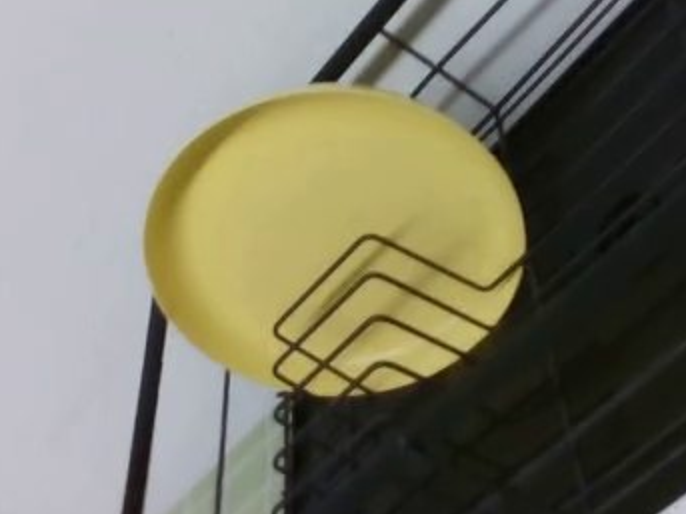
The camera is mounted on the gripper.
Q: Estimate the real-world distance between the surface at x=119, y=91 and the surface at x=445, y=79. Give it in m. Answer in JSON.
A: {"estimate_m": 0.188}
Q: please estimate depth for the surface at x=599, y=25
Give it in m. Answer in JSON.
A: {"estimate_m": 0.675}
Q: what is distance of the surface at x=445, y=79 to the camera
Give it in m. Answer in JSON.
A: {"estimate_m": 0.688}
